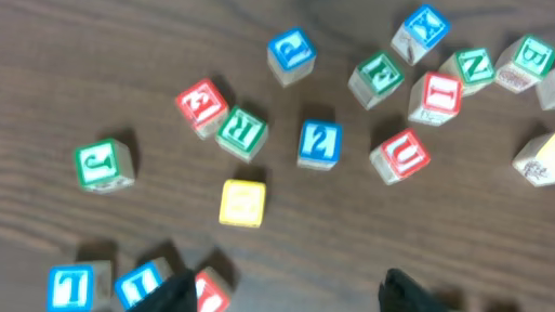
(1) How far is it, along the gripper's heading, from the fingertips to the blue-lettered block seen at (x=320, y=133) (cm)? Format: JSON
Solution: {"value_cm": 18.0}
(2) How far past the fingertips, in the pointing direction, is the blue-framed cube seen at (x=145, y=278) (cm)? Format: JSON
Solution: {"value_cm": 11.4}
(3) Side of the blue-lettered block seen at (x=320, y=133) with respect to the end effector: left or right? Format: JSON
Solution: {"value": "right"}
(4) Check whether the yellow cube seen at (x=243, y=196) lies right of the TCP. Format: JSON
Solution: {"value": false}
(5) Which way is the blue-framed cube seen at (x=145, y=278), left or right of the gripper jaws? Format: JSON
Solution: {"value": "left"}
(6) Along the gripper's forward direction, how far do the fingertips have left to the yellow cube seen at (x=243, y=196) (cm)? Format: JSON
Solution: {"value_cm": 15.0}
